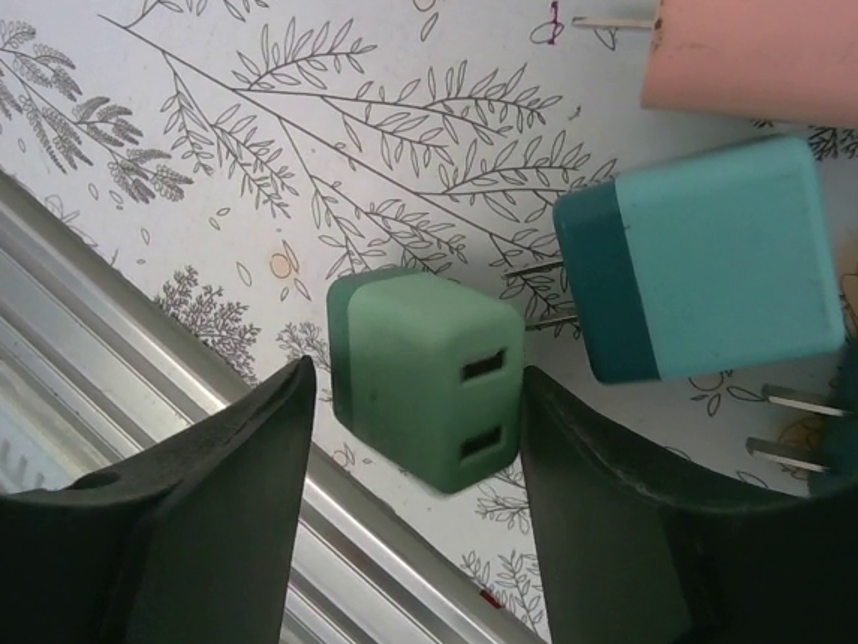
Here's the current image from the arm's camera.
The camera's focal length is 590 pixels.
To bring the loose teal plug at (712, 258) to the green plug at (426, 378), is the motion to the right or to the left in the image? left
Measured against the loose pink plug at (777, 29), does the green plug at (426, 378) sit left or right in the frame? left
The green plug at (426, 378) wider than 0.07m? no
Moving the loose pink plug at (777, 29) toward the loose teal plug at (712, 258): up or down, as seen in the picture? down
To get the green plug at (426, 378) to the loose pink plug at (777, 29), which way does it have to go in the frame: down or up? up
